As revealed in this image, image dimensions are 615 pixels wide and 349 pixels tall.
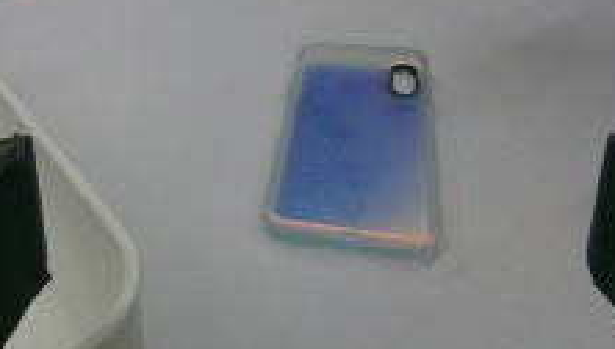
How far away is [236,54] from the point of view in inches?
14.85

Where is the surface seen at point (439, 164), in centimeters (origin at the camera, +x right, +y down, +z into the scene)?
(6.5, -0.5, 30.3)

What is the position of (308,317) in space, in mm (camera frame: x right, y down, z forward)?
(0, 53, 230)

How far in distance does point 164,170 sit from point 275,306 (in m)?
0.094

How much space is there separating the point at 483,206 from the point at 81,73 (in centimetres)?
23.9

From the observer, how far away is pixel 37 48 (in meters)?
0.373

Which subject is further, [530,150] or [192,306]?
[530,150]

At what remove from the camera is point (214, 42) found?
1.275 ft

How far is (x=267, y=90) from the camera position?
0.347m

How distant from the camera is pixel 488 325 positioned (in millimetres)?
232

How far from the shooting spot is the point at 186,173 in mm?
288

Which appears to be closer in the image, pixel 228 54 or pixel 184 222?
pixel 184 222

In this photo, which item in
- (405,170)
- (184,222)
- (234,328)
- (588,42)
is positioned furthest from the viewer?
(588,42)

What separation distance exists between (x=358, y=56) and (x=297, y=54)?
3.9cm

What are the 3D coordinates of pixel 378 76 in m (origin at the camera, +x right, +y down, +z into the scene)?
(0.042, -0.060, 0.363)

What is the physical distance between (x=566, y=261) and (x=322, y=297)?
4.09 inches

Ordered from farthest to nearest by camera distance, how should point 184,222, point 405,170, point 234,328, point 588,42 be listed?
point 588,42 → point 405,170 → point 184,222 → point 234,328

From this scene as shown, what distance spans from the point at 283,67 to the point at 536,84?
5.97 inches

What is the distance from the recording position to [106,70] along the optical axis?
357mm

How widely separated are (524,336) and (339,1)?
0.952 feet

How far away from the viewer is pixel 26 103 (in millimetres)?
326

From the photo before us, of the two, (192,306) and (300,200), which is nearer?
(192,306)

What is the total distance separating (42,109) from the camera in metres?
0.322
